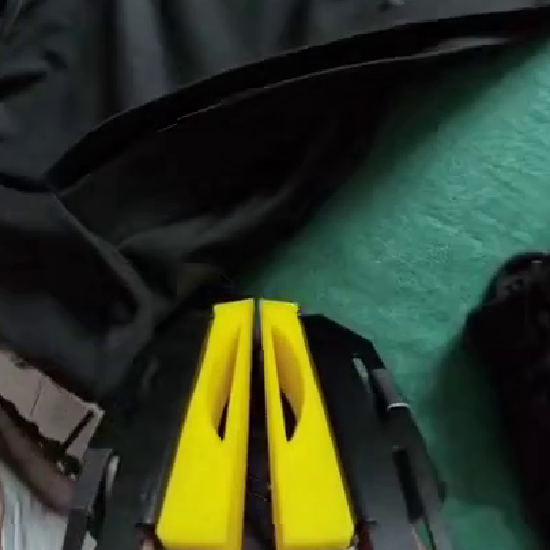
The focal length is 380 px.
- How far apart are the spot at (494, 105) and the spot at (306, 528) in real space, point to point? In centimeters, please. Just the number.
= 28.5
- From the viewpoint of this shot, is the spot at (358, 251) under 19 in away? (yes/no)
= Yes
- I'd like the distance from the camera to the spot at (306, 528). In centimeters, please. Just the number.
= 5.6
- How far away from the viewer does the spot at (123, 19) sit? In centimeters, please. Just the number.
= 33.1
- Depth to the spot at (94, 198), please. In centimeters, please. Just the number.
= 28.5
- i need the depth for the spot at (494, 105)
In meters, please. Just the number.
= 0.233
